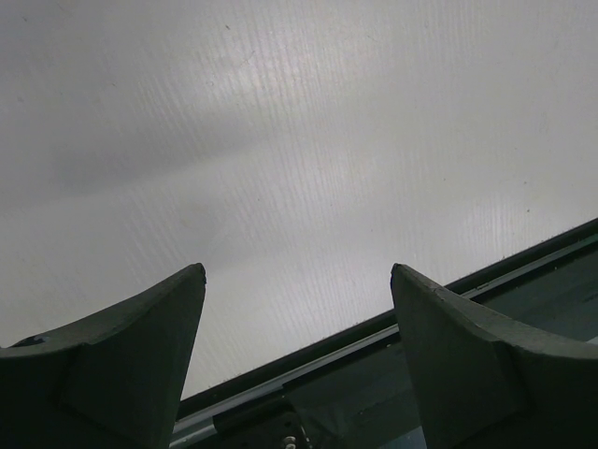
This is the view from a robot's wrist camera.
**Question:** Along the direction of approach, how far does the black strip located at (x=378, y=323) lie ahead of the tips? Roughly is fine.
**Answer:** 0.06 metres

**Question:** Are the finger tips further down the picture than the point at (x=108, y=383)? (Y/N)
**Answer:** N

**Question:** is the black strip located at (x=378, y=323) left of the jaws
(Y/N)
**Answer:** N

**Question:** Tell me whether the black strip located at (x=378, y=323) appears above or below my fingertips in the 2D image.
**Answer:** below

